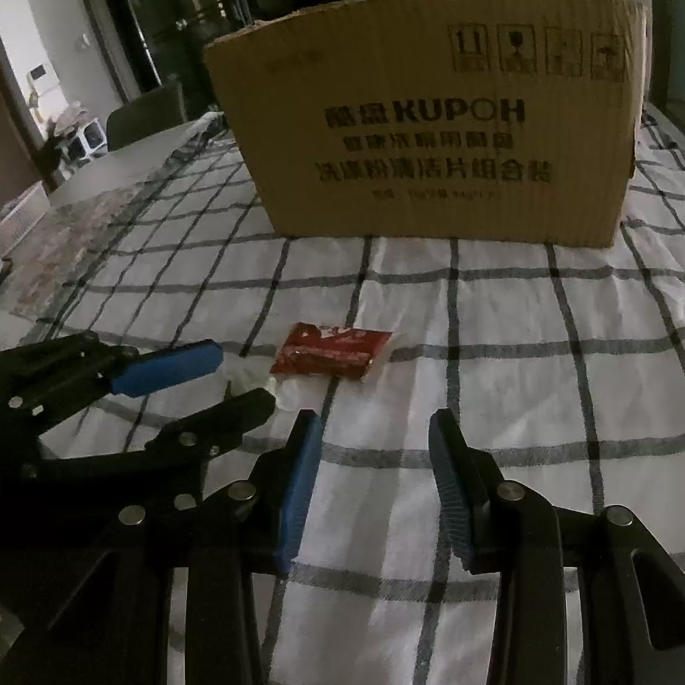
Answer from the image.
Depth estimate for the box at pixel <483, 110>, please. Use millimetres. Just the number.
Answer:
156
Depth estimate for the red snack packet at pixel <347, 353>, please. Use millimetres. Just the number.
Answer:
167
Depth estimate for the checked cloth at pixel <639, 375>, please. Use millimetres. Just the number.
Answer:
144
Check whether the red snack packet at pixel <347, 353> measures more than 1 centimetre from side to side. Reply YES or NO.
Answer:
YES
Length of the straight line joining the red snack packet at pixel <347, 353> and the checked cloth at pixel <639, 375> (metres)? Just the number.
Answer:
0.139
